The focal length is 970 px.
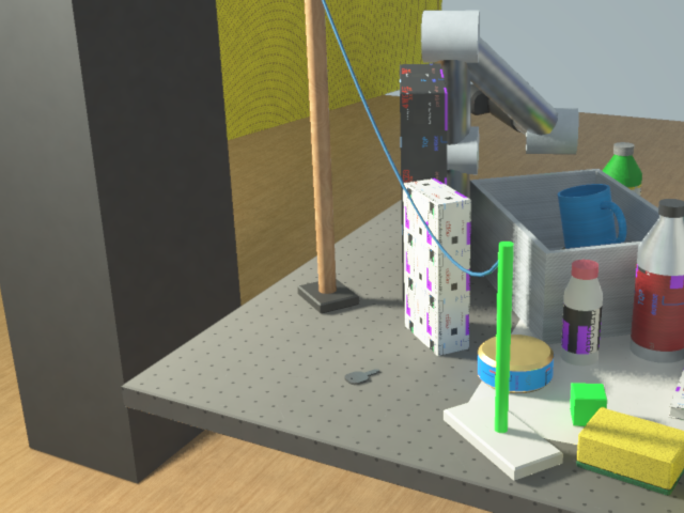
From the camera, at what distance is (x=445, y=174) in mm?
1241

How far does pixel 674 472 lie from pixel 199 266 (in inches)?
68.15

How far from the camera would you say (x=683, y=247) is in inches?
42.38

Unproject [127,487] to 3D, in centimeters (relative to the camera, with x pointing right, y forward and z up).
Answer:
(-52.4, 238.3, -56.6)

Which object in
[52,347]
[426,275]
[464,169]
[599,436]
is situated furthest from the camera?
[52,347]

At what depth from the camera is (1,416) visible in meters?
2.725

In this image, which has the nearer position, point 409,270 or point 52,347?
point 409,270

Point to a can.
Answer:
(524, 363)

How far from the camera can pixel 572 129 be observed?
1.525 m

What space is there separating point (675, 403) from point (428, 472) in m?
0.282

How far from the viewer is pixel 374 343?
3.928 ft

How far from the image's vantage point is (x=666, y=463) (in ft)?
2.877

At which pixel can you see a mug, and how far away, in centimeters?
[590, 216], 124.2 centimeters

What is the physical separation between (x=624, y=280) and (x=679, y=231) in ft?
0.358

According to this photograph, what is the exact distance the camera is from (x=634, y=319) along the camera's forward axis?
1.135 m

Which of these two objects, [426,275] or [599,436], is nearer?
[599,436]

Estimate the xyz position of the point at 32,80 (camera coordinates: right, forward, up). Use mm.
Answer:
(-662, 2091, 376)

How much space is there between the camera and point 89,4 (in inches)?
78.87

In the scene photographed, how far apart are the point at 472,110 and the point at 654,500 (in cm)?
92.2
